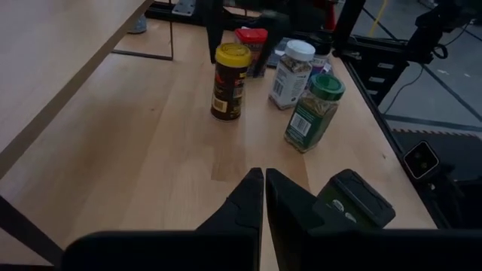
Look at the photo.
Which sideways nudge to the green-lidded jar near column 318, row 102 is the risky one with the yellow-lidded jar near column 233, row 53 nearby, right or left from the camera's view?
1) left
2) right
1) left

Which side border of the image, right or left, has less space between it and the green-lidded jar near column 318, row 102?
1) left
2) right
2) right

